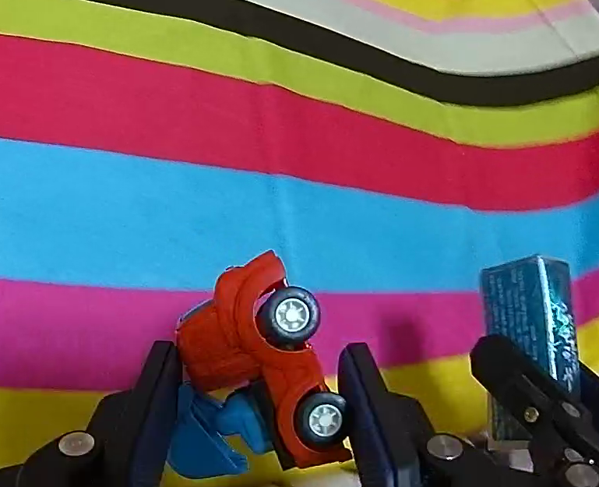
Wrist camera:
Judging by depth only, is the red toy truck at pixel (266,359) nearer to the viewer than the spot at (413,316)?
Yes.
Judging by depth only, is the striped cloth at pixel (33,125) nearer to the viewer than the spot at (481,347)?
No.
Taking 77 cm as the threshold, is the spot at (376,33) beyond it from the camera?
No.
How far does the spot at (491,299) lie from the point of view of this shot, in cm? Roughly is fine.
17 cm.
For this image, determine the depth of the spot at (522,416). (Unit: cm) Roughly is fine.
14 cm.
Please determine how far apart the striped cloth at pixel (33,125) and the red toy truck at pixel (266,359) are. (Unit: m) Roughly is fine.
0.16 m.
